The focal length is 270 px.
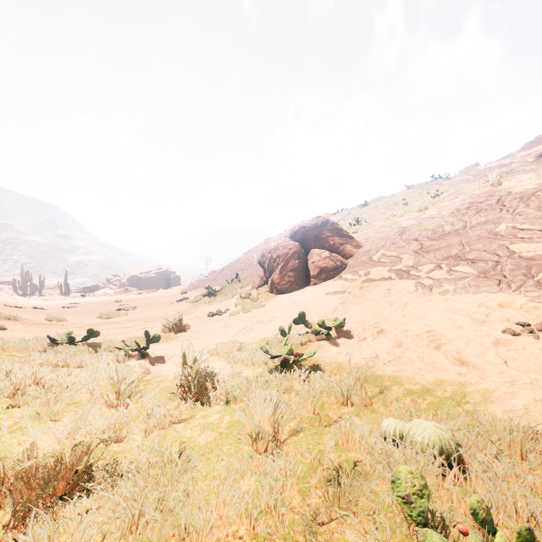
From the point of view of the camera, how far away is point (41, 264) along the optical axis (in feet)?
248

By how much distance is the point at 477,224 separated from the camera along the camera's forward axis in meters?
7.24

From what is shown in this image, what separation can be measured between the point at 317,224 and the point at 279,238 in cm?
151

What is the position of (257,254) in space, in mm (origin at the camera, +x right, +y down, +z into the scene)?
(-794, -999, 16391)

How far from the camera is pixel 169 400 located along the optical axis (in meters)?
2.63

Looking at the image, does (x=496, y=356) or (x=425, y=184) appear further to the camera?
(x=425, y=184)

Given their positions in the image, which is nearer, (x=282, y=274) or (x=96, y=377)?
(x=96, y=377)

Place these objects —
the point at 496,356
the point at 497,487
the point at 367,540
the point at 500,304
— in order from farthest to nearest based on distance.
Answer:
the point at 500,304 > the point at 496,356 > the point at 497,487 > the point at 367,540

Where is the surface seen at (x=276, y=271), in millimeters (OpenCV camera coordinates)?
(184, 14, 9055)

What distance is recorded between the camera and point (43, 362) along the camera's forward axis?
3568mm

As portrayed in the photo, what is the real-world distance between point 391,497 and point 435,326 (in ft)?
11.6

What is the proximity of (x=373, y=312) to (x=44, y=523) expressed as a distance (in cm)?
503

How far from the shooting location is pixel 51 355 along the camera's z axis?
382cm

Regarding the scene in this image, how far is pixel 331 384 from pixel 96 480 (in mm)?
1879

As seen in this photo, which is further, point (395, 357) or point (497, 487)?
point (395, 357)

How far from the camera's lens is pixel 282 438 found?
5.82ft

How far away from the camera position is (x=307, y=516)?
124cm

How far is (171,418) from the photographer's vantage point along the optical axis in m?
2.27

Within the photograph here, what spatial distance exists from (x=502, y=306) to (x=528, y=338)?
125 centimetres

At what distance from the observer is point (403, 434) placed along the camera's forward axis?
1.70 meters

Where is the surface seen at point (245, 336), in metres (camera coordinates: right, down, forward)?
(-0.49, 1.25, 5.15)

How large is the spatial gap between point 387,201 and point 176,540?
62.6ft

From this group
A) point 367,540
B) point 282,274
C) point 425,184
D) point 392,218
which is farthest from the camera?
point 425,184
